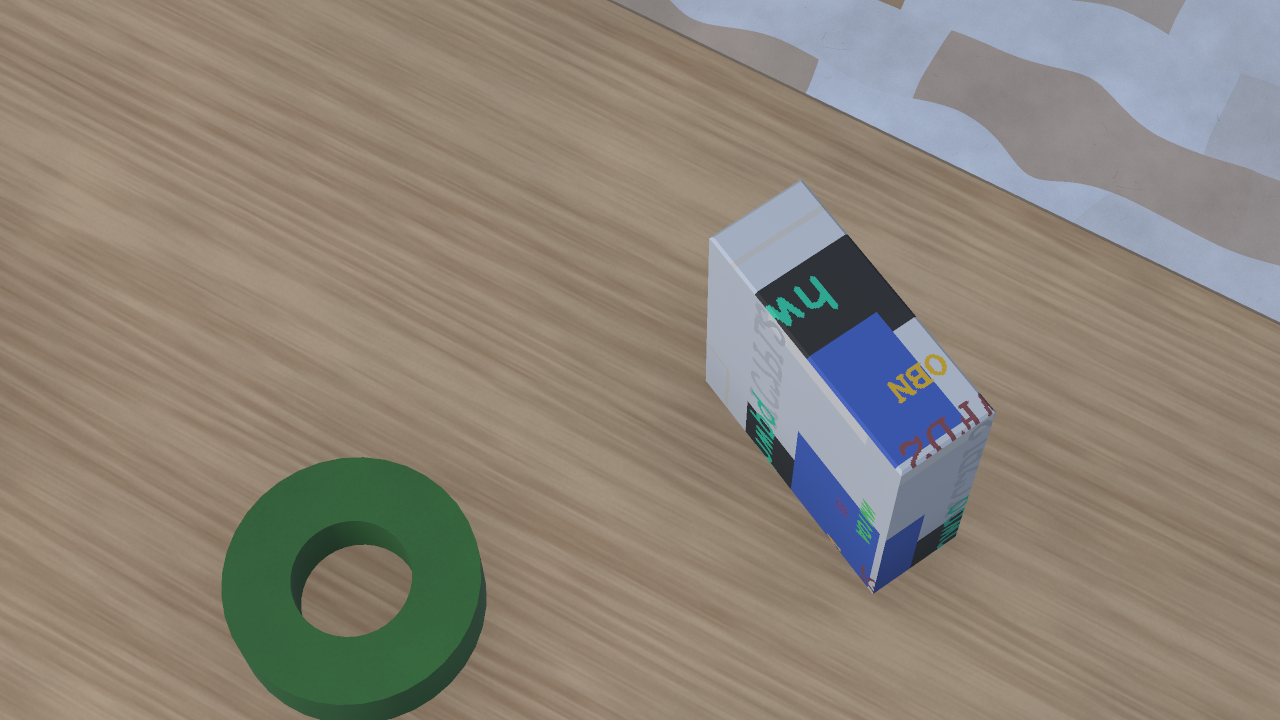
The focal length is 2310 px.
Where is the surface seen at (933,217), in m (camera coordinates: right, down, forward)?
(0.085, -0.041, 0.668)

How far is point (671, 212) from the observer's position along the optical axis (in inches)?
26.38

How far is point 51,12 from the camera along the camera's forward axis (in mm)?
701

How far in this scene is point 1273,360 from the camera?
2.126ft

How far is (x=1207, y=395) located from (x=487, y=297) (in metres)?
0.204

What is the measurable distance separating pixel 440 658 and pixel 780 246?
13.9cm

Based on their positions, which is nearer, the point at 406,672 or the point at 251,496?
the point at 406,672

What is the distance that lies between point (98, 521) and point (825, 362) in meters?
0.214

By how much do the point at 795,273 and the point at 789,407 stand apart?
4.3cm

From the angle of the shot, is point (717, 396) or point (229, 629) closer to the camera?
point (229, 629)

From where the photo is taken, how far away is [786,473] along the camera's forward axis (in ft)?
2.061

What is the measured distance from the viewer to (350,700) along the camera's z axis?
59.3 centimetres

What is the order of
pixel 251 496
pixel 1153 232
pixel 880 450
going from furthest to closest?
pixel 1153 232 → pixel 251 496 → pixel 880 450

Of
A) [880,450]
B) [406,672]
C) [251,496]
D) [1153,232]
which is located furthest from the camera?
[1153,232]

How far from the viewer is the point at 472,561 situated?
60.8 cm

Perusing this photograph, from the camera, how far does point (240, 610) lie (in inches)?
23.75

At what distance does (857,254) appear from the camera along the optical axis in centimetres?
56.4

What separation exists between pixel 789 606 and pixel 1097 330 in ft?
0.395

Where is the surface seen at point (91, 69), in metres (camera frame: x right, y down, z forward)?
(-0.164, -0.087, 0.693)

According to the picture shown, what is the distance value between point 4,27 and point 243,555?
0.197m

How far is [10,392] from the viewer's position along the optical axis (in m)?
0.650

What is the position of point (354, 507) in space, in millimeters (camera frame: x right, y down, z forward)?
(-76, 39, 614)
